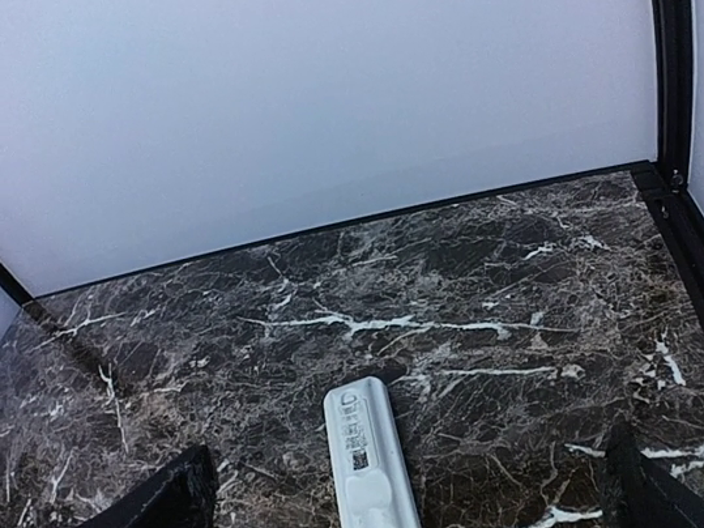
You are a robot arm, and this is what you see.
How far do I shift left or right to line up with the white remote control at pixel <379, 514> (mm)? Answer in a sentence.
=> Lining my fingers up with the white remote control at pixel <379, 514> takes a sideways move of 17 millimetres to the left.
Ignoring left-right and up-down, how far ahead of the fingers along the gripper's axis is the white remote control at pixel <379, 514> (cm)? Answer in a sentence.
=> The along-axis distance from the fingertips to the white remote control at pixel <379, 514> works out to 8.4 centimetres.
